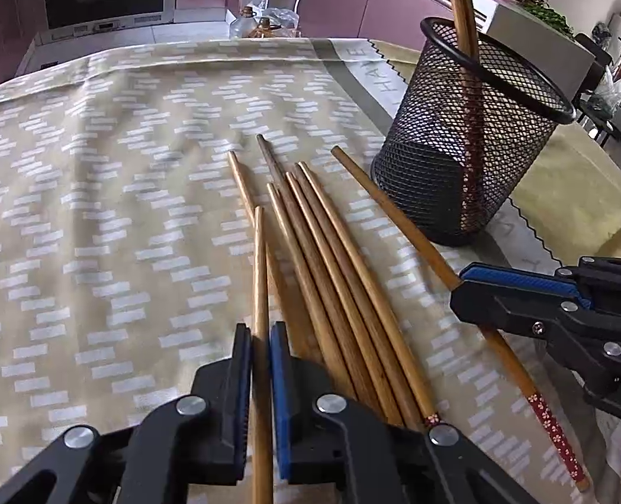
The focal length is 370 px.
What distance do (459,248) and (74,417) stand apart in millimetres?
205

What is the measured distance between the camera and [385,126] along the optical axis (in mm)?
255

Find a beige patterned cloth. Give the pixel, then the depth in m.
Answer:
(89, 225), 0.148 m

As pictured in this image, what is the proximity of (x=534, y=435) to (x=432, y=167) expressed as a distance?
0.146 meters

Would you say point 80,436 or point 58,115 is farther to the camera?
point 58,115

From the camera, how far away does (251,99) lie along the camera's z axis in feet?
0.766

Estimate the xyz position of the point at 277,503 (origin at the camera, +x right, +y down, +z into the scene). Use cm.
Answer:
(-0.8, 8.8, 10.5)

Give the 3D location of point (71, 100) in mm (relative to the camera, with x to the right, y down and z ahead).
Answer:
(-160, -105, 194)

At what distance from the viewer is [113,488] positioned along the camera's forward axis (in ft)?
0.201

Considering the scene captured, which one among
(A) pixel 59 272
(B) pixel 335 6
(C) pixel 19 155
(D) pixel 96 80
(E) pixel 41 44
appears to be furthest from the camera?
(E) pixel 41 44

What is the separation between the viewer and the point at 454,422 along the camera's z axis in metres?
0.138

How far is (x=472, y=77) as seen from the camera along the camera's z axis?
0.128 meters

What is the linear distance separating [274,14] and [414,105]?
1.618 metres

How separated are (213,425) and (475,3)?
0.826 metres

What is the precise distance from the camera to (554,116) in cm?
12.3

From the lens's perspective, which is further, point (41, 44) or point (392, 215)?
point (41, 44)

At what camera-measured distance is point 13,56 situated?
1.179 metres

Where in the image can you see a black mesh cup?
(467, 154)

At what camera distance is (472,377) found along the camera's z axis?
153 millimetres
